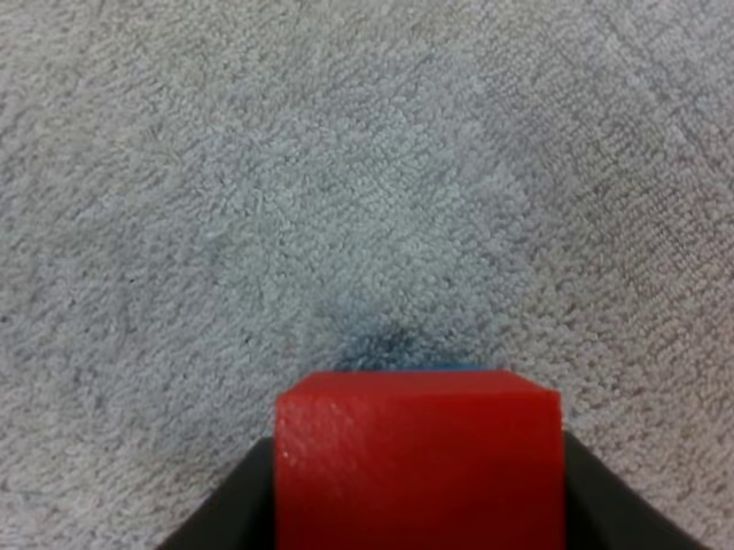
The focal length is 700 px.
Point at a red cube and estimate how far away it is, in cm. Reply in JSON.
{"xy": [406, 461], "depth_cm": 9.5}
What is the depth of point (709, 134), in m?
0.197
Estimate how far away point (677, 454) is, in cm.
18.7
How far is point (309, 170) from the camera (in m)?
0.190
